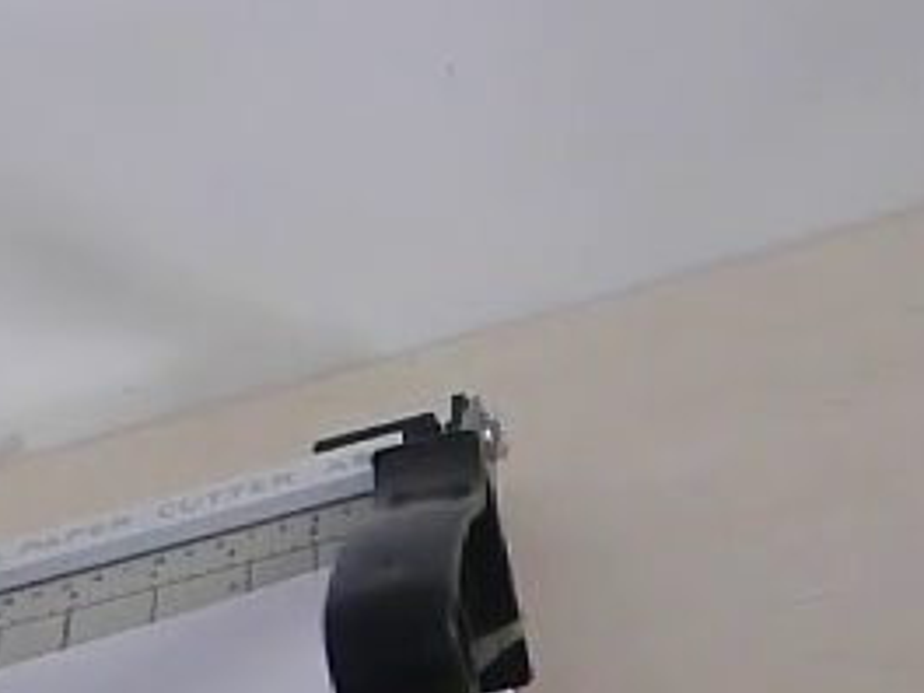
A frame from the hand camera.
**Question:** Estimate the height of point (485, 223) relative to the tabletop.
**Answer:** 4.1 cm

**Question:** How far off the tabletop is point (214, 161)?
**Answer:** 9.3 cm

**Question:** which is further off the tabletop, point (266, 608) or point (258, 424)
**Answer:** point (266, 608)

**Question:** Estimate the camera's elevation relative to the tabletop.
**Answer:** 30.2 cm

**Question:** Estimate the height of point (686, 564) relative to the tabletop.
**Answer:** 0.0 cm

